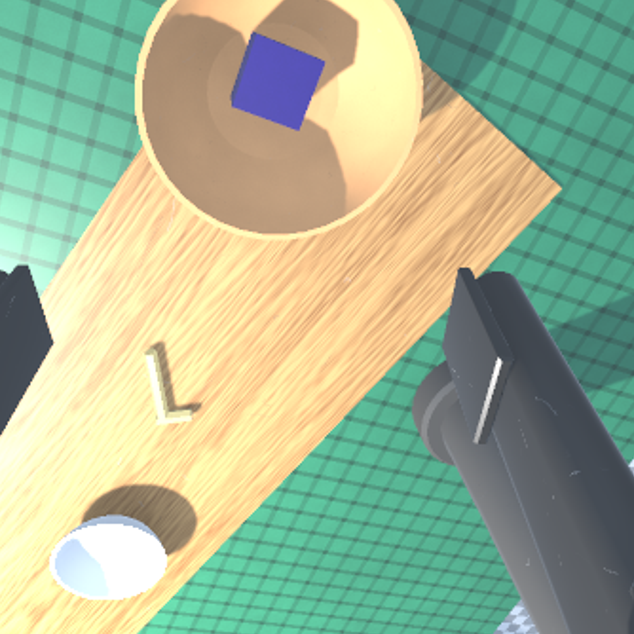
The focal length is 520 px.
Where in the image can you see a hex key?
(160, 393)

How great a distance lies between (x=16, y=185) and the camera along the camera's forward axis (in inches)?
10.09

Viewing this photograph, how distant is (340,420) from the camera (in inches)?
14.97

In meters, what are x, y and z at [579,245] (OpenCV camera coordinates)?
(0.166, -0.048, 0.338)

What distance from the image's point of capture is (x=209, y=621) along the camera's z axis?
47.8cm

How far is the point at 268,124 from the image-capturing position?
25.7cm

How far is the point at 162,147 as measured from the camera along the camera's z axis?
0.736 feet

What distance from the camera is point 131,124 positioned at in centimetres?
25.0

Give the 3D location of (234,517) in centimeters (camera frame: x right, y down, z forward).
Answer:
(-6.4, 14.6, 41.4)

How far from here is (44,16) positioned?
217 mm

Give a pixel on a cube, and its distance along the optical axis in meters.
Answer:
(276, 82), 0.216 meters

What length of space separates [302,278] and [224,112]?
0.11 metres

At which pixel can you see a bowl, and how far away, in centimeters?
(257, 154), 26.4 centimeters

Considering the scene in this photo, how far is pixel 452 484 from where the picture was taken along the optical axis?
43.8 cm
